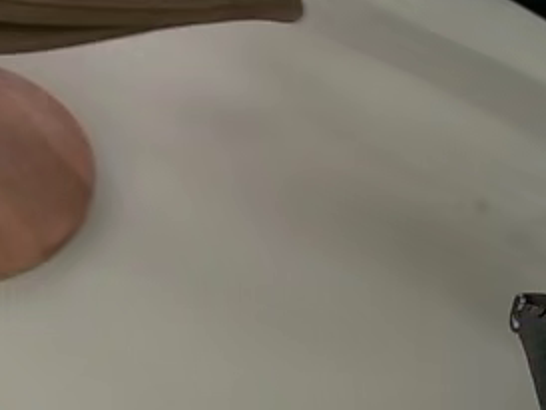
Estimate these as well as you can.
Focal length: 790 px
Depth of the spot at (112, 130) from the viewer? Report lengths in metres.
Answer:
approximately 0.418 m
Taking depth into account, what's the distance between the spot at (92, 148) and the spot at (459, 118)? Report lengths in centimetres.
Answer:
approximately 27.1 cm
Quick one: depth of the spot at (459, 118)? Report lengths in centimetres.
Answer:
approximately 56.0 cm
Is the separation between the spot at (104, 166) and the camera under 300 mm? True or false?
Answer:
false
